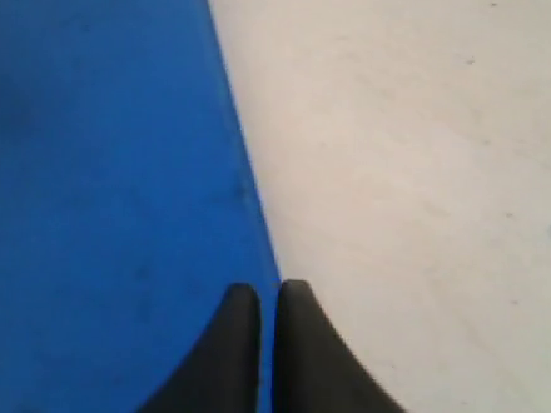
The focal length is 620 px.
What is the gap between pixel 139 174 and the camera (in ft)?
0.592

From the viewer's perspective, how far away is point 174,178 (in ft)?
0.586

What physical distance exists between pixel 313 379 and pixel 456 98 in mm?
110

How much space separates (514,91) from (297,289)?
0.093 m

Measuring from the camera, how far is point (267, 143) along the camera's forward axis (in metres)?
0.181

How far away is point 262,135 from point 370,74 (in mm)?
36

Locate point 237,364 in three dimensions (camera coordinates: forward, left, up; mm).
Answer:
(88, 5, -22)

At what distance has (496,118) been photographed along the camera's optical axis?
6.59 inches

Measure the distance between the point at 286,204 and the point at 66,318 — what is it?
0.237 ft

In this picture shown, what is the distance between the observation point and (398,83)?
173 millimetres

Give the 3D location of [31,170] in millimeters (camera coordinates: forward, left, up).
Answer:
(187, 74, 11)

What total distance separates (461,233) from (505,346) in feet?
0.101

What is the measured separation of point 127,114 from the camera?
182 millimetres

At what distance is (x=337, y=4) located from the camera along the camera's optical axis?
6.97 inches

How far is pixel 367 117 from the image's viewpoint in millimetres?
175

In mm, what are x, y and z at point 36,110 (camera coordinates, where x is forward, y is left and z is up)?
(187, 73, 29)

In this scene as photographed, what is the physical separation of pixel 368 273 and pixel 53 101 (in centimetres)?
10.7

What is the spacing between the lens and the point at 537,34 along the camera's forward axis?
16.5 cm
